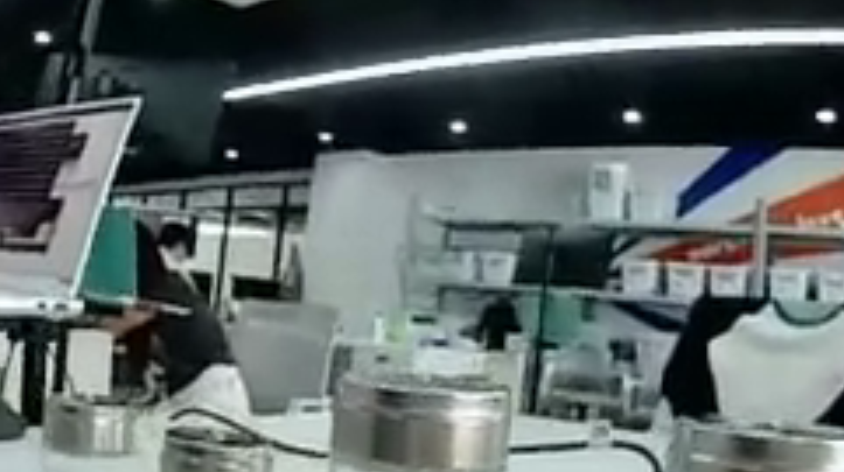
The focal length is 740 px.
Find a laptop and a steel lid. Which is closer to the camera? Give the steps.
Laptop: pixel (29, 208), depth ≈ 76.2 cm
Steel lid: pixel (400, 421), depth ≈ 20.1 cm
Comparison: 20.1 < 76.2
Closer to the camera: steel lid
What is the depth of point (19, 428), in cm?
55.1
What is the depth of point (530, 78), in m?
5.323
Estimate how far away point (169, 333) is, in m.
2.189
